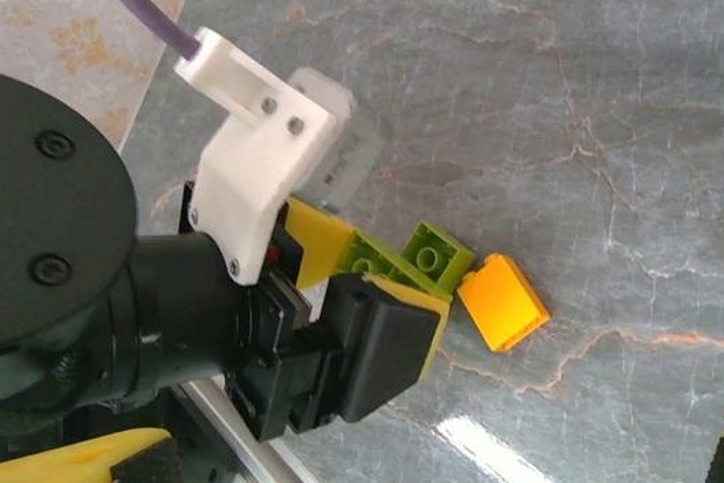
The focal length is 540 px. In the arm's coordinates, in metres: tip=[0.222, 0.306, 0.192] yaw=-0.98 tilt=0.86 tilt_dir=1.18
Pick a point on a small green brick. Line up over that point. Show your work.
Small green brick: pixel (431, 250)
Where the gripper would land: (656, 405)
Offset right in the image ≈ -0.105 m
Offset up in the image ≈ 0.080 m
Image right, in the arm's axes = (cos(yaw), sin(yaw)) = (cos(-0.98), sin(-0.98)) = (0.557, -0.830)
Image up, in the arm's axes = (-sin(yaw), cos(yaw)) = (0.830, 0.557)
Move = offset right × image right + offset up × image up = -0.105 × (0.557, -0.830) + 0.080 × (0.830, 0.557) = (0.008, 0.132) m
Target = tip + move = (0.222, 0.306) + (0.008, 0.132) = (0.230, 0.438) m
Length of the move = √(0.008² + 0.132²) = 0.132 m
Lined up before the move (within 0.02 m)? 0.132 ≥ 0.02, so no
